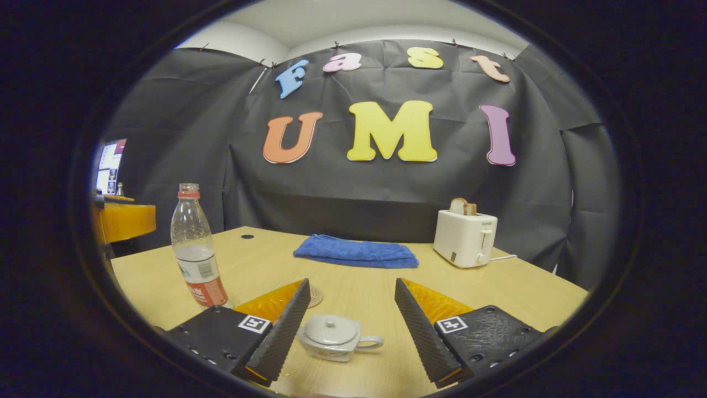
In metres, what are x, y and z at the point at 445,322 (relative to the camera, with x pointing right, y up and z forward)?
(0.046, -0.069, 0.061)

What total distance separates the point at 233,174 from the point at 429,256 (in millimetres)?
1055

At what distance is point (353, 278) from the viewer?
0.39 metres

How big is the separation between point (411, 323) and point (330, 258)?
43.4 cm

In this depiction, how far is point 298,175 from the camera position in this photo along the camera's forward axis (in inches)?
29.53

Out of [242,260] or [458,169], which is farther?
[458,169]

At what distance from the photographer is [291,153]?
76.7cm

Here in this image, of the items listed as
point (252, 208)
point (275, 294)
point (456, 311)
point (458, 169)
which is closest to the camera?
point (456, 311)

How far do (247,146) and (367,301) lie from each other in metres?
1.00

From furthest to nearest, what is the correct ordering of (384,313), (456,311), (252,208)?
(252,208) → (384,313) → (456,311)

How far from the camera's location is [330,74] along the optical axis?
0.74m

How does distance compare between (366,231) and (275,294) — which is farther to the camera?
(366,231)

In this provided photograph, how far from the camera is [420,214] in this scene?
0.64 metres

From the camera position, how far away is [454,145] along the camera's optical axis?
1.888ft

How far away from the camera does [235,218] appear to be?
83.1 cm

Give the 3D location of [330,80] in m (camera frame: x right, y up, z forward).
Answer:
(-0.136, 0.763, 0.745)

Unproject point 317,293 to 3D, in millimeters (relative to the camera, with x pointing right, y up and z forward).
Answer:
(-74, -202, 301)

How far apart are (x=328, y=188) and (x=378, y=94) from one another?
549mm

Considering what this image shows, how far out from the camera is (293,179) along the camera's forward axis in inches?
29.62

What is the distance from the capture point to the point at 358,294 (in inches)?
12.33

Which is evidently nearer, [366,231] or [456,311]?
[456,311]

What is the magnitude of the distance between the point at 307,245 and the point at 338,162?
0.40 metres

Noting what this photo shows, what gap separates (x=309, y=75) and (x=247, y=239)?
1081mm
